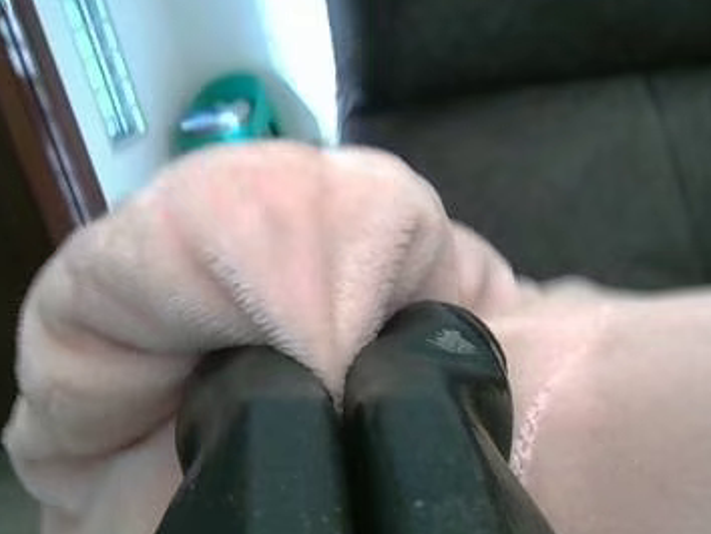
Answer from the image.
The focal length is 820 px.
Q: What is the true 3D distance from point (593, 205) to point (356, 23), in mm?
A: about 295 millimetres
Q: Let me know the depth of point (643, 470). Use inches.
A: about 4.1 inches
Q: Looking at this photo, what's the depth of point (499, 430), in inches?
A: about 3.5 inches
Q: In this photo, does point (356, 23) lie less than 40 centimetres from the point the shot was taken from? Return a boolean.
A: false
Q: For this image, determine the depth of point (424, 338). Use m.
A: about 0.093 metres
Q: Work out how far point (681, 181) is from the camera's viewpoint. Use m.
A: about 0.698 metres
